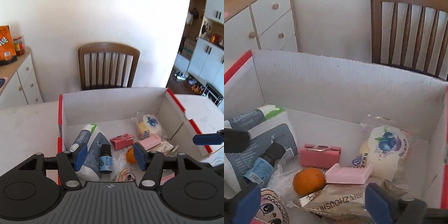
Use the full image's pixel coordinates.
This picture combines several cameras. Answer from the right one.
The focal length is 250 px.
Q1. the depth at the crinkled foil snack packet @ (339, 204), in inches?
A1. Looks like 9.1 in.

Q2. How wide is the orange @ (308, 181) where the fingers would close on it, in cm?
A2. Probably around 3.9 cm.

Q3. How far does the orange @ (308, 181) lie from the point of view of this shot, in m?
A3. Around 0.266 m.

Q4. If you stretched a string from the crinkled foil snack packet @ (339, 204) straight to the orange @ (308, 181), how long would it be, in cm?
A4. I get 4.8 cm.

